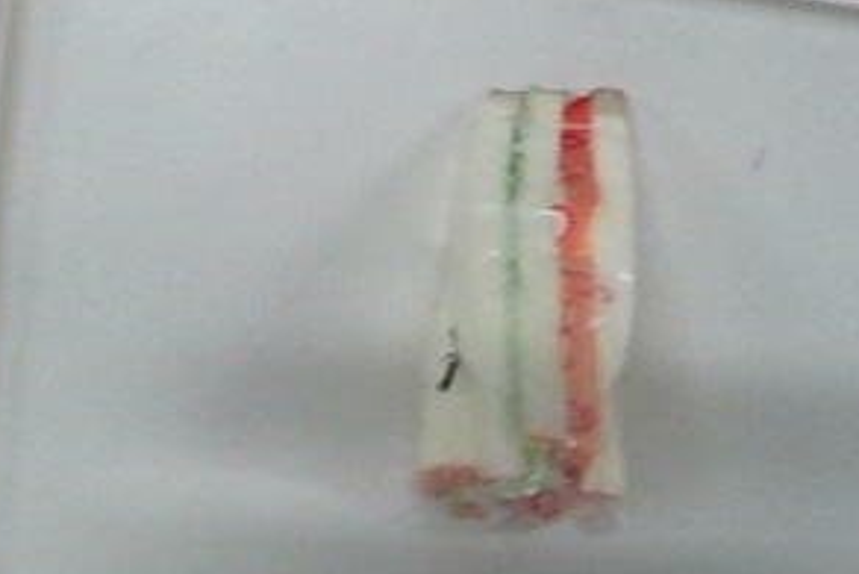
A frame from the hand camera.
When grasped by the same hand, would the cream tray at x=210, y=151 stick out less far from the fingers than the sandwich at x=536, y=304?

no

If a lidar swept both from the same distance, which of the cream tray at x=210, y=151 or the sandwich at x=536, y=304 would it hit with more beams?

the cream tray

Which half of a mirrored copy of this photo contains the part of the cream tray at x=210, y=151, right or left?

right

